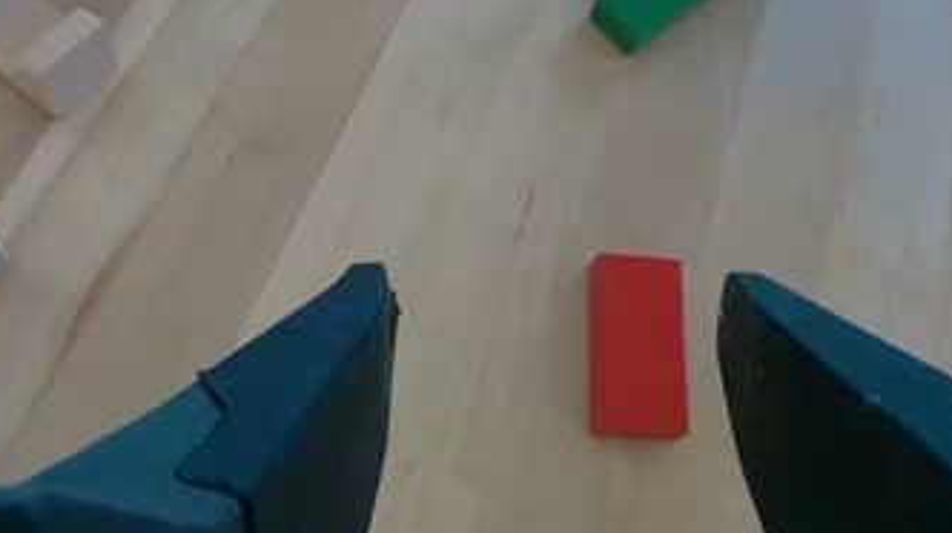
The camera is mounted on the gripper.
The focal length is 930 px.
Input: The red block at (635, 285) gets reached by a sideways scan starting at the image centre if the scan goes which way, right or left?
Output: Right
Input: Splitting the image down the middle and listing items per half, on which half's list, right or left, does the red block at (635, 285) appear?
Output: Right
